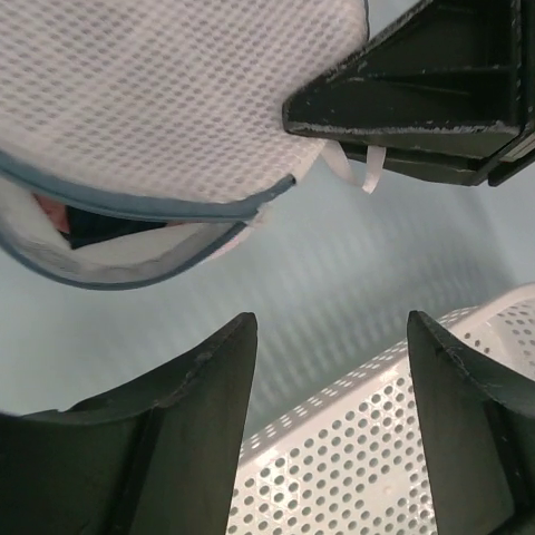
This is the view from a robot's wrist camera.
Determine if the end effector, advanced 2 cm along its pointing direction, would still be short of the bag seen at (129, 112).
yes

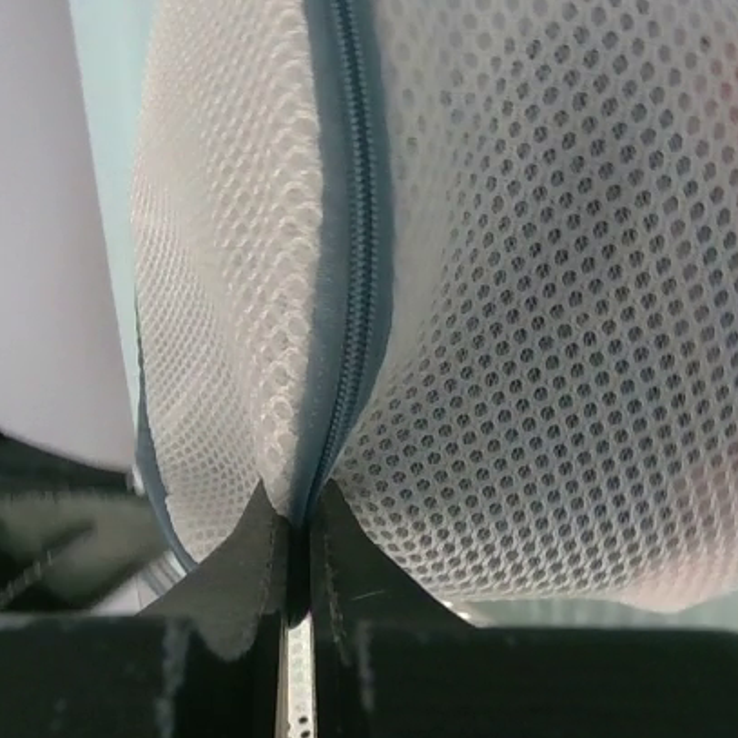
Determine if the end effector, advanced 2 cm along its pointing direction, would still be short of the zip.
yes

